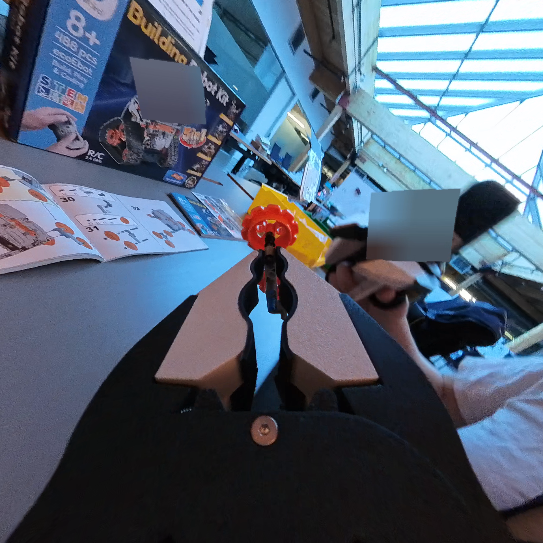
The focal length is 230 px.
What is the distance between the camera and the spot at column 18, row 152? 0.273 meters, roughly.
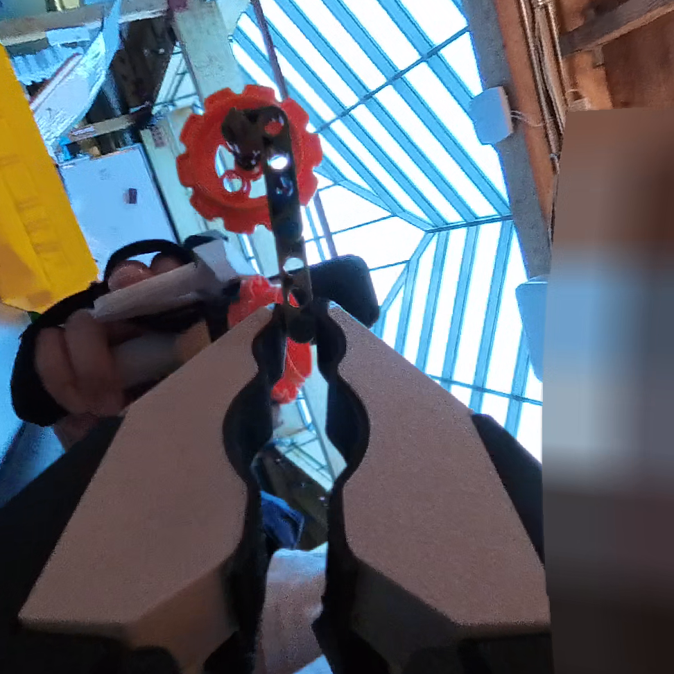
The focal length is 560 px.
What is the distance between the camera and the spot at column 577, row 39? 2.697 meters, roughly.
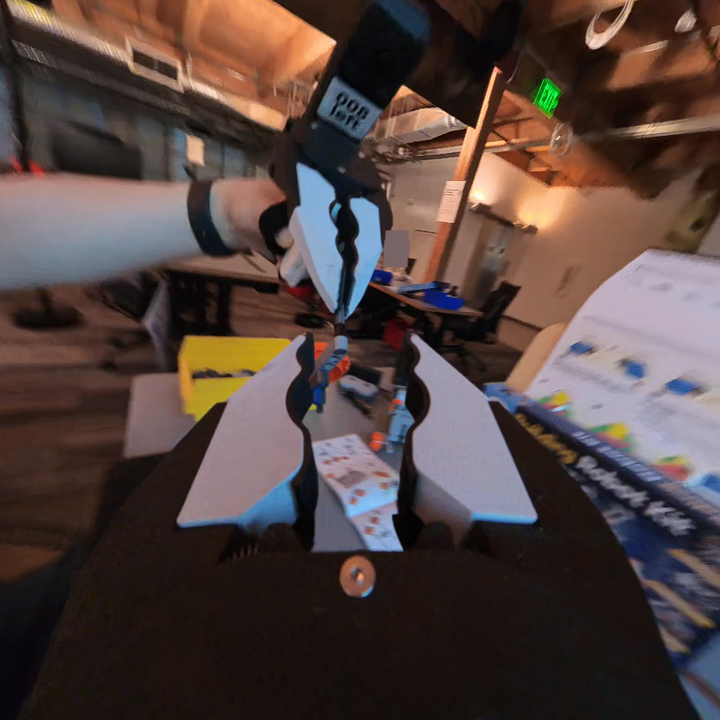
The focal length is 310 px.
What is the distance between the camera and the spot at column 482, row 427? 0.083 meters, roughly.
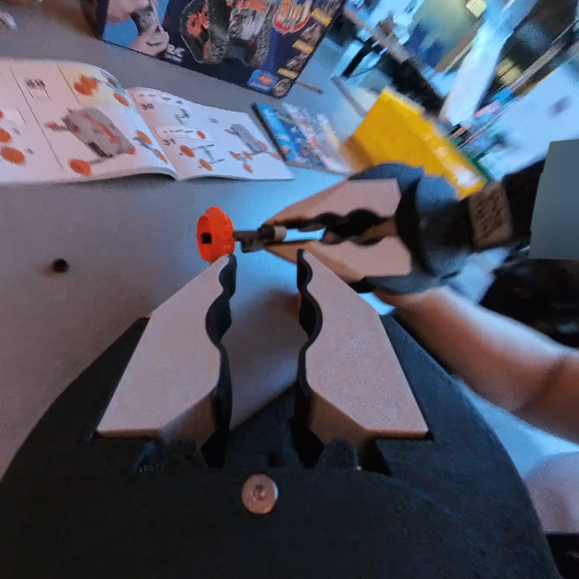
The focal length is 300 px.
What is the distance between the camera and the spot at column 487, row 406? 0.392 meters, roughly.
